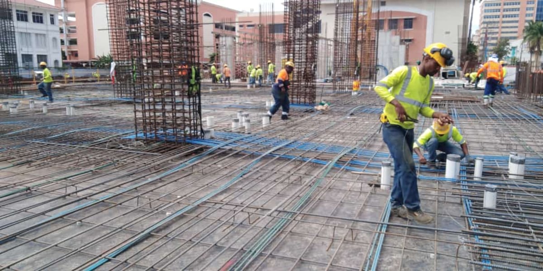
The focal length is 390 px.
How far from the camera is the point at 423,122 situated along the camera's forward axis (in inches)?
387

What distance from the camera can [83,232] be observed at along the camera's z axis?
3.48m

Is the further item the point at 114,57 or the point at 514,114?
the point at 114,57

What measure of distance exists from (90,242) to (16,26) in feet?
152

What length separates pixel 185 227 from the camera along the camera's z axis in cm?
365

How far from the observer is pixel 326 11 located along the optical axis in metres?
45.6

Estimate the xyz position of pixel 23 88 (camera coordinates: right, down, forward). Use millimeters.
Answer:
(-14087, -2684, 22250)

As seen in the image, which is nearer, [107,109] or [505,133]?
[505,133]

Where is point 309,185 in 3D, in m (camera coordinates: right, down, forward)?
(0.47, 0.63, 4.86)

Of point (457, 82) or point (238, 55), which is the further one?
point (238, 55)

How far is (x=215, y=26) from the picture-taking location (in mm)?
51281

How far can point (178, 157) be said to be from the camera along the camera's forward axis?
612 cm

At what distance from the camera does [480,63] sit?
121 ft

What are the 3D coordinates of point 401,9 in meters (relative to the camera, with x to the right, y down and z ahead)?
(14.20, -13.80, 42.78)

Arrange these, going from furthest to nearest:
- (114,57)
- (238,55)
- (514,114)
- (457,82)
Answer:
(238,55) > (457,82) > (114,57) > (514,114)

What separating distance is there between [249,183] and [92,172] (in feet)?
7.27

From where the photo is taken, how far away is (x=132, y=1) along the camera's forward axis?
23.0 feet

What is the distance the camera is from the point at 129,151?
6406 mm

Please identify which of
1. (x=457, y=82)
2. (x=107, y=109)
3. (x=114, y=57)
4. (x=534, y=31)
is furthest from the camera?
(x=534, y=31)

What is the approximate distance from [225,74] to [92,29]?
113ft

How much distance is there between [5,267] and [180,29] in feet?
15.5

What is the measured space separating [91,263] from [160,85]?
14.4ft

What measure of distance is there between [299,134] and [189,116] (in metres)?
2.32
